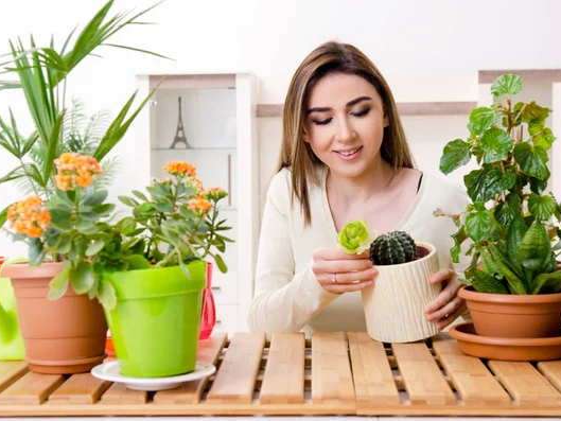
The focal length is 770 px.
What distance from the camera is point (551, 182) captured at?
3995 millimetres

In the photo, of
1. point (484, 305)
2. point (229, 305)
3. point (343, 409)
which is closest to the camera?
point (343, 409)

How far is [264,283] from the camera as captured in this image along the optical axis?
2203 mm

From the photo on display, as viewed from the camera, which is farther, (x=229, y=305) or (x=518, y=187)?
(x=229, y=305)

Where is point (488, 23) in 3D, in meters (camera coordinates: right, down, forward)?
(1.16, -1.04, 4.30)

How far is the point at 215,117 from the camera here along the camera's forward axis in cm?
421

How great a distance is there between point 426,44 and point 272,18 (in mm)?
889

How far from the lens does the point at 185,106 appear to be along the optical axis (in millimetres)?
4227

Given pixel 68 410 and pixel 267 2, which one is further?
pixel 267 2

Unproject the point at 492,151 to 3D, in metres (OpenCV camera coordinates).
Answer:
(0.37, -0.10, 1.34)

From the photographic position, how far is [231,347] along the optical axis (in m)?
1.48

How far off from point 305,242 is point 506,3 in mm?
2645

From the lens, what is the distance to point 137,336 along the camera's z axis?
114cm

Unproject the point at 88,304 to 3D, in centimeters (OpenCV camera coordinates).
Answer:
(-31, 15, 125)

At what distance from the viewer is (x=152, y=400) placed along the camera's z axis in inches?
45.3

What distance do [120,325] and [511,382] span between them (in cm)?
60

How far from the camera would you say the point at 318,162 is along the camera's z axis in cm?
235

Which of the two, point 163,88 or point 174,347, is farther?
point 163,88

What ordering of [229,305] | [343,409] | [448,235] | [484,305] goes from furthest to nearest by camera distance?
[229,305] → [448,235] → [484,305] → [343,409]

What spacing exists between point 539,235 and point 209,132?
308 cm

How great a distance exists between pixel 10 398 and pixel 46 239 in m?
0.24

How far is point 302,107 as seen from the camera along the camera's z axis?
6.91ft

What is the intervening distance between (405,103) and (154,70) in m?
1.43
